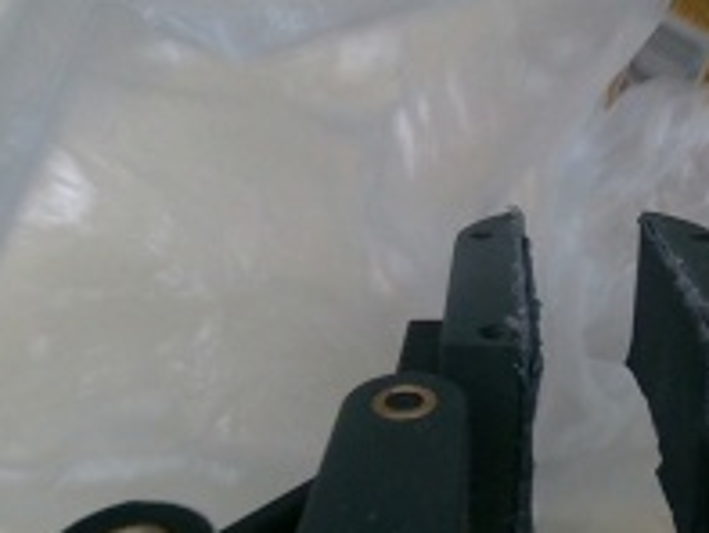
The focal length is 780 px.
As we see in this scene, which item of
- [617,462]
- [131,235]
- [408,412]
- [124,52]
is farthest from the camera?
[124,52]

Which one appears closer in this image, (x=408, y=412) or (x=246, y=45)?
(x=408, y=412)

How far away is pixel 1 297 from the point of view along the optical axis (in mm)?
181

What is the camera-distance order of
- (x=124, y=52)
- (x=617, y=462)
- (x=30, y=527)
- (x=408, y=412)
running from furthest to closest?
(x=124, y=52), (x=30, y=527), (x=617, y=462), (x=408, y=412)

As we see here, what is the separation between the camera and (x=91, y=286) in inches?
7.07

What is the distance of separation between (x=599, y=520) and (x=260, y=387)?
0.071 meters

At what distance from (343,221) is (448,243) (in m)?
0.024

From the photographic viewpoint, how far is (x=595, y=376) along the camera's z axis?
0.147m

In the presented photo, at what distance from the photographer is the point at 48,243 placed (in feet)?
0.608

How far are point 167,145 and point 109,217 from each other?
2.1 cm

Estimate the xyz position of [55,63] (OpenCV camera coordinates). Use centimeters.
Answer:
(-7.1, -5.0, 20.6)

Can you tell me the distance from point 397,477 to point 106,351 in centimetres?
12.1

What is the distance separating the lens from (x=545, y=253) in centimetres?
16.2

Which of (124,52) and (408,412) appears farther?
(124,52)

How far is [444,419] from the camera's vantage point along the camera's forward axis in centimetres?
7.0

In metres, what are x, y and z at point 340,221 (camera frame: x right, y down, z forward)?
(-0.002, -0.010, 0.178)

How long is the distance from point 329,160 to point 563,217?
0.183ft

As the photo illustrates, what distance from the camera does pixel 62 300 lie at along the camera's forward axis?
179 millimetres

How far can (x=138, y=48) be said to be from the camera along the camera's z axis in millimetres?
205

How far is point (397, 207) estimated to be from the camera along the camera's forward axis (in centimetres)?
17.6

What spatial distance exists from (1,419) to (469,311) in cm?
12.0

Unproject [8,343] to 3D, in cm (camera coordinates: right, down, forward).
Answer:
(-6.8, 1.5, 17.7)

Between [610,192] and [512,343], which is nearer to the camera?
[512,343]
